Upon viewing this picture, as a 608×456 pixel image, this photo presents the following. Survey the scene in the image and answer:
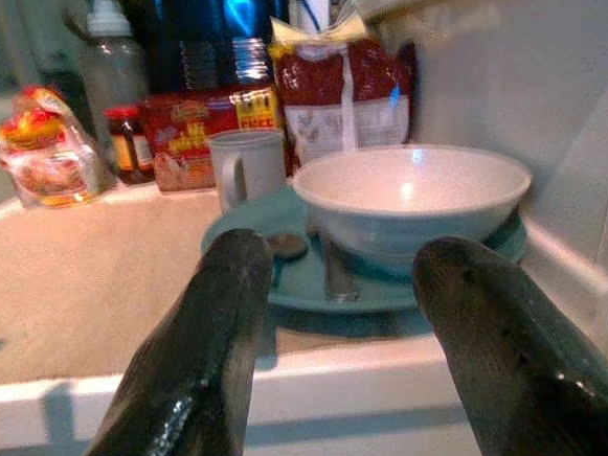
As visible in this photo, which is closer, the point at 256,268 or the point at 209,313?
the point at 209,313

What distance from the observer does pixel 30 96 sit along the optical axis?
546 mm

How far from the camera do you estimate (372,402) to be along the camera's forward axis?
24.0 cm

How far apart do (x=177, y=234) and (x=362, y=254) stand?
0.23 m

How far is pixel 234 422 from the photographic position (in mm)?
67

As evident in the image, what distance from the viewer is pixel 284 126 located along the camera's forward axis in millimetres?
553

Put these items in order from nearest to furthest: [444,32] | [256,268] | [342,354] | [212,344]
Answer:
[212,344] → [256,268] → [342,354] → [444,32]

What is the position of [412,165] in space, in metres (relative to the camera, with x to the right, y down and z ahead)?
(0.092, -0.053, 0.356)

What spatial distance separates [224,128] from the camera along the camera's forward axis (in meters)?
0.54

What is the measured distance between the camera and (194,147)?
0.55 metres

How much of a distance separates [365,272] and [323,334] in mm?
58

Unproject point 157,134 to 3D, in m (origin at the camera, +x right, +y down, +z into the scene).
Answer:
(-0.189, -0.121, 0.549)

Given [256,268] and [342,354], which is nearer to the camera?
[256,268]

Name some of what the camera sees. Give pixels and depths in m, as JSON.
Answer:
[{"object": "dark red bag", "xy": [339, 93], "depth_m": 0.510}]

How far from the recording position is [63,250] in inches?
16.31

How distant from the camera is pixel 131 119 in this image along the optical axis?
59.4 cm

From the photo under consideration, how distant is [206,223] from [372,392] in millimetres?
273

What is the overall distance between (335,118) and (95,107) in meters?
0.38
